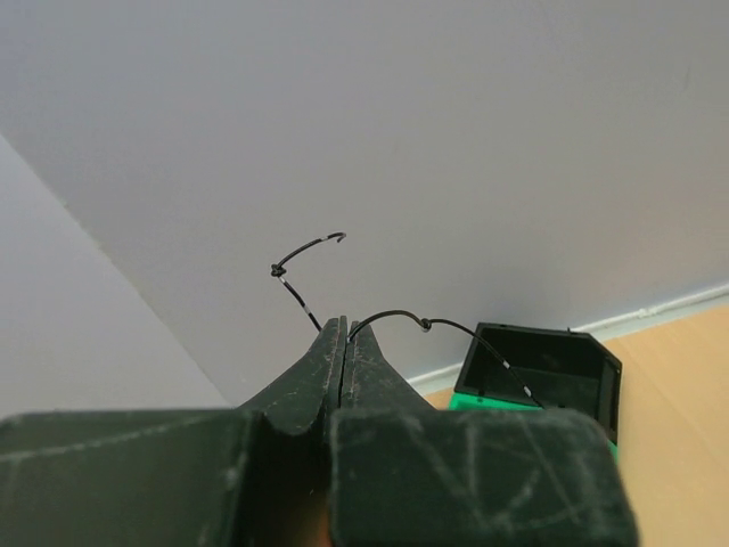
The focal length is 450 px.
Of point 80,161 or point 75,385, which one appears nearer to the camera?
point 75,385

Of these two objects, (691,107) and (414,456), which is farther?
(691,107)

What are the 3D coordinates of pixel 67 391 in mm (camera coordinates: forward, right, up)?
(378, -257, -96)

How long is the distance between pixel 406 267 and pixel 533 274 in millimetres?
176

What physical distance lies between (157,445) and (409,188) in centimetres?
48.1

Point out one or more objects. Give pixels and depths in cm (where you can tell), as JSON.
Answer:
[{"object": "black bin", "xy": [547, 370], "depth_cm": 61.3}, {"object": "thin black cable", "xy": [394, 313]}]

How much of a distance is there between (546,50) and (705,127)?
0.223 meters

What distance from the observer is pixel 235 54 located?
15.63 inches

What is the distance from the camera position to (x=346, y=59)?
16.20 inches

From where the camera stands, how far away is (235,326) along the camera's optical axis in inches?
22.82

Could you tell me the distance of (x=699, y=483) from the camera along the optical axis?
46.1 cm

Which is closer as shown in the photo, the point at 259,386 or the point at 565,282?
the point at 565,282

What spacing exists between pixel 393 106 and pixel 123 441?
44.9 centimetres

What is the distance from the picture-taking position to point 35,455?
0.106 feet

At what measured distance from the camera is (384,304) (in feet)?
1.938

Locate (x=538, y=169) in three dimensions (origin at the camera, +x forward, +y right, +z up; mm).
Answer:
(501, 192, 125)

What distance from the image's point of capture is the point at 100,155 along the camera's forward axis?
43.1 cm

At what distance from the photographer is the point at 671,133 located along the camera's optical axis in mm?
494
